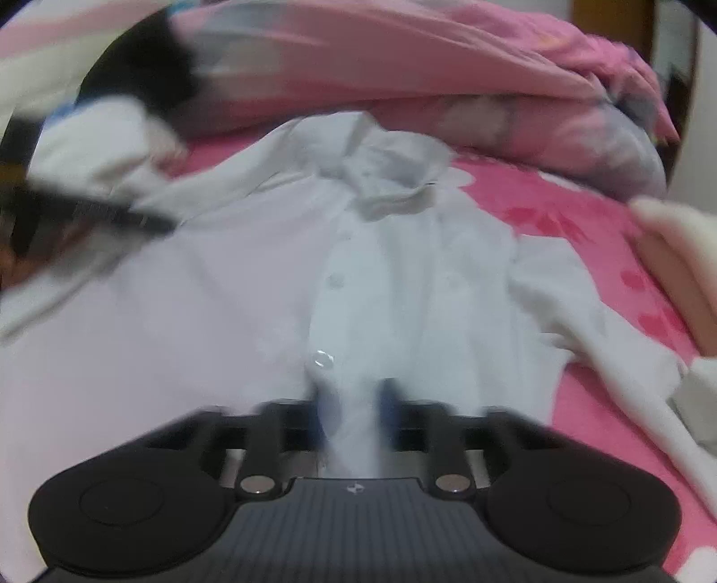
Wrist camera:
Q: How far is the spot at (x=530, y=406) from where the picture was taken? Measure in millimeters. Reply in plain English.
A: It's roughly 142 mm from the lens.
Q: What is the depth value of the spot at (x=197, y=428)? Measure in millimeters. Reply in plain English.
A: Maybe 80 mm.
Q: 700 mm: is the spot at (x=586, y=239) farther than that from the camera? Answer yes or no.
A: No
